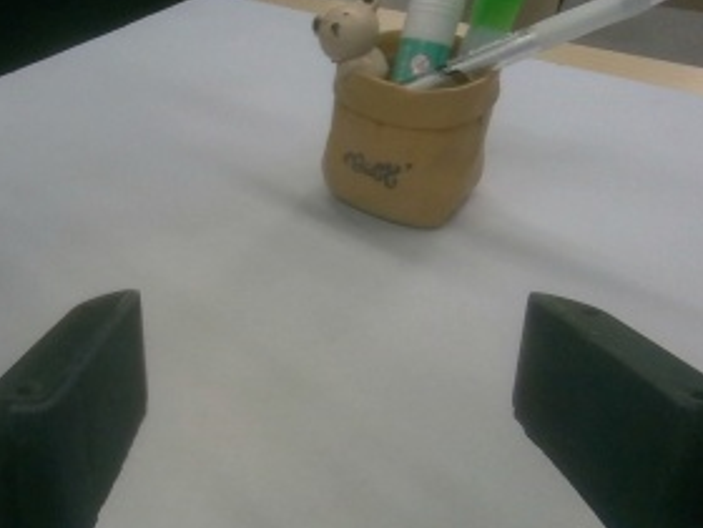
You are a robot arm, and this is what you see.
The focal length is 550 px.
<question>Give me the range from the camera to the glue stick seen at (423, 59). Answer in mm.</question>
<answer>260 mm</answer>
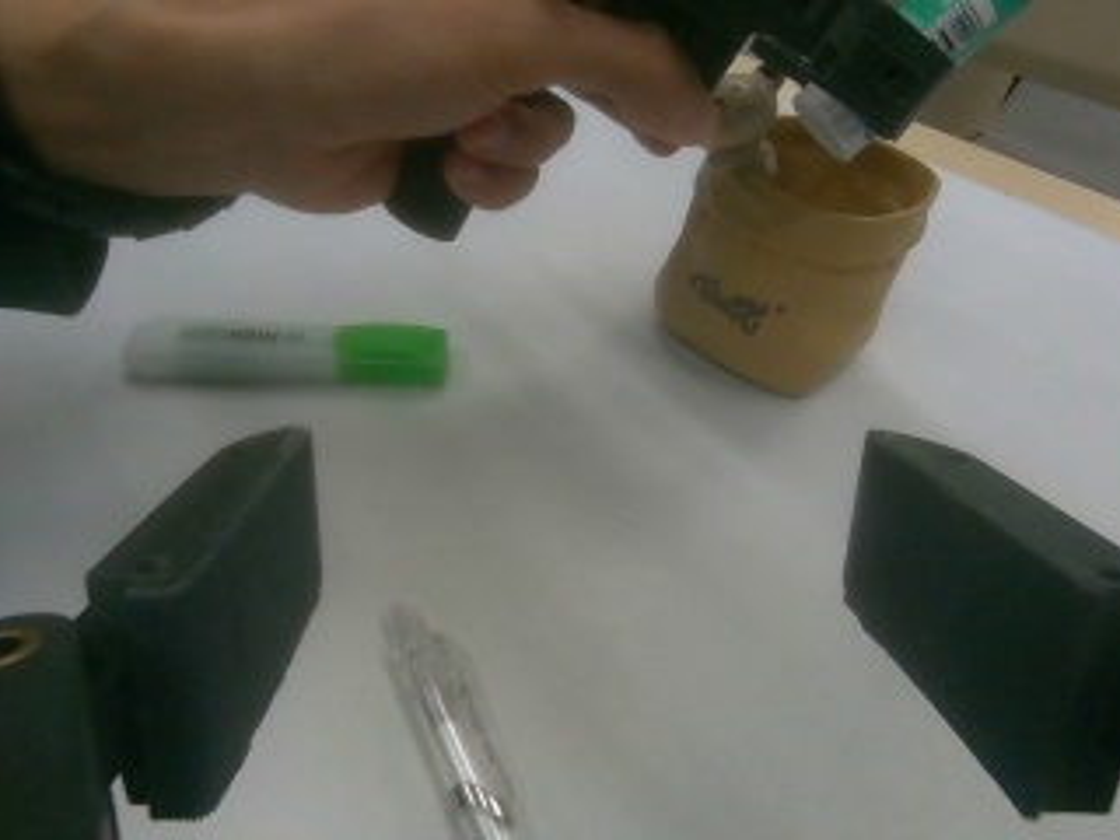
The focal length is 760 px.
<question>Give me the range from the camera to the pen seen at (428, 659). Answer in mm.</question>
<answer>209 mm</answer>
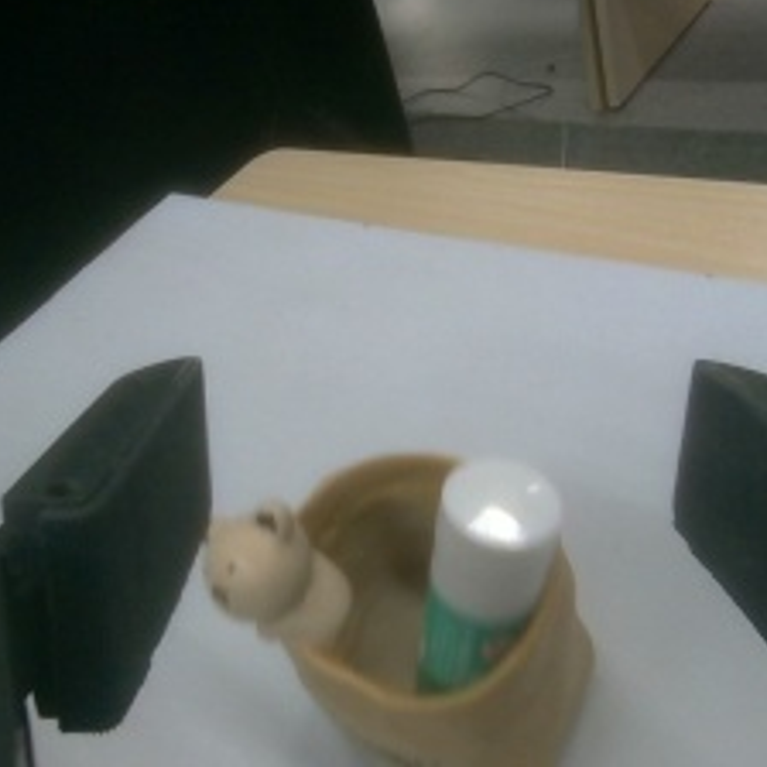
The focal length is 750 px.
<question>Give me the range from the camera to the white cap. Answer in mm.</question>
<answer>158 mm</answer>
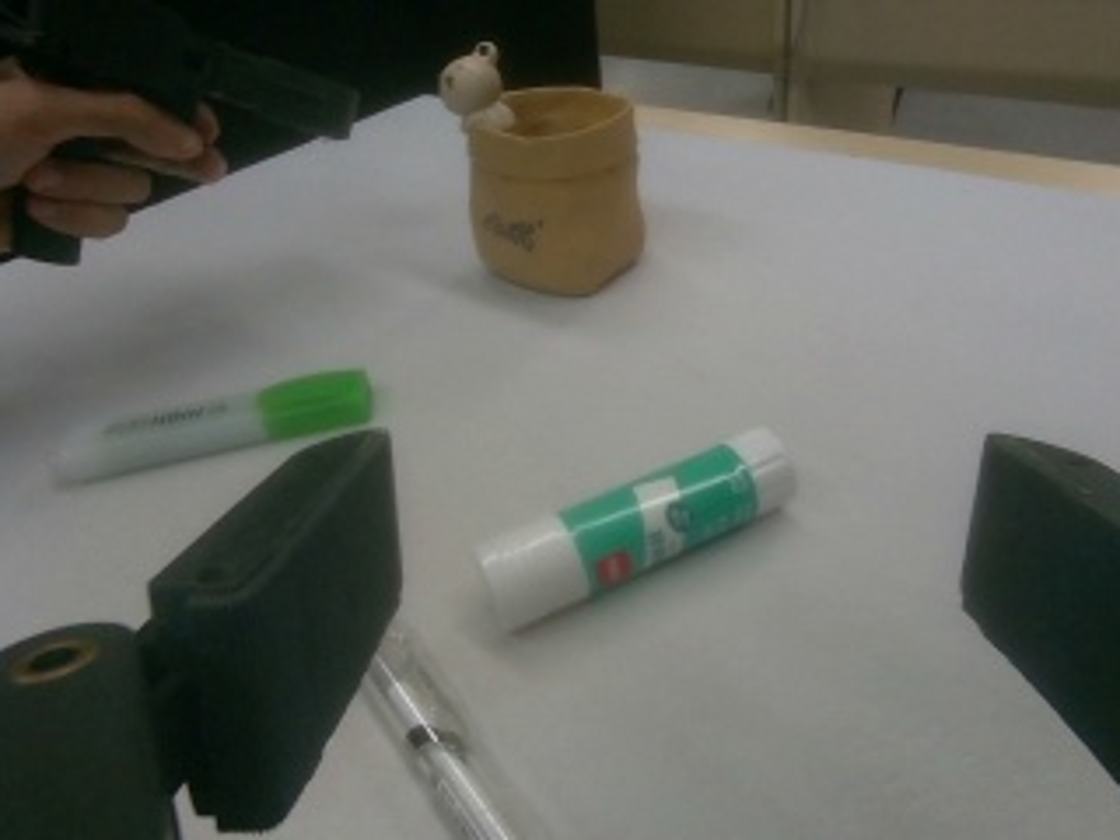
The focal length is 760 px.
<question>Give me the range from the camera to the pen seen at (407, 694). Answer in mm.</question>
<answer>203 mm</answer>
